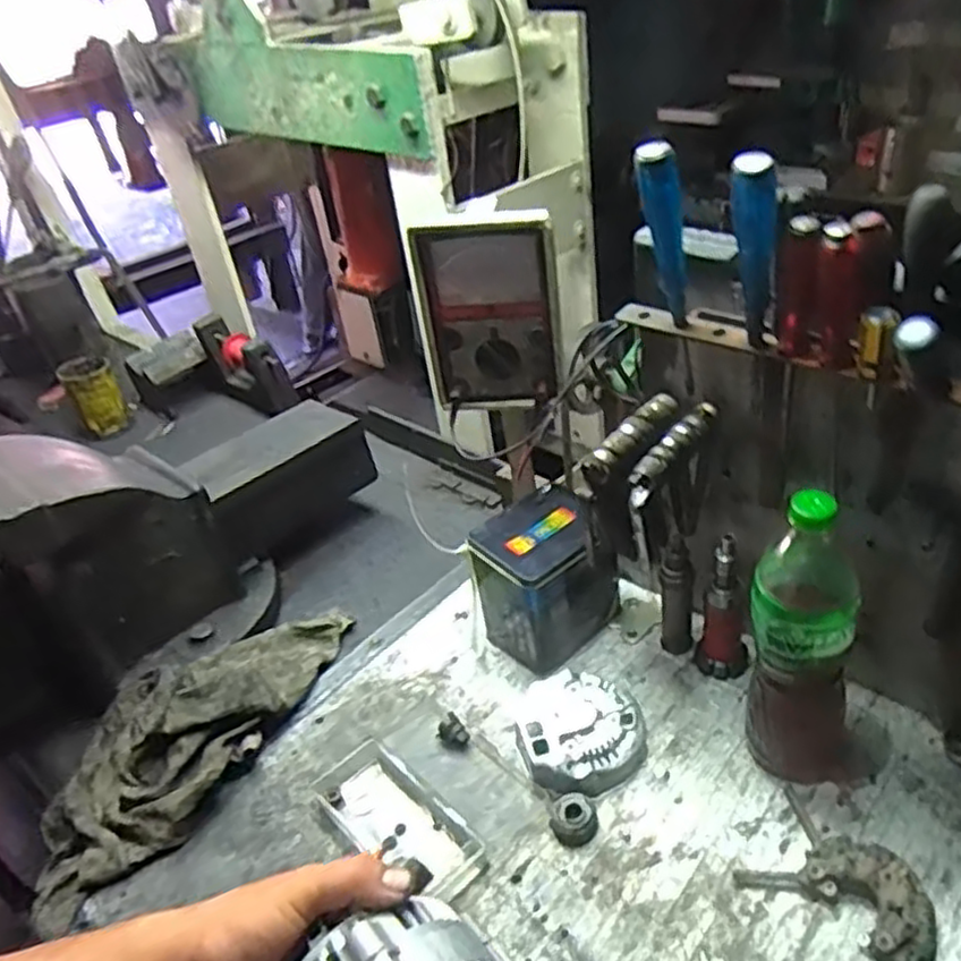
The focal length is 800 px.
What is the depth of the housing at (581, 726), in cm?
71.7
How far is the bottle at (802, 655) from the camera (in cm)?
62.4
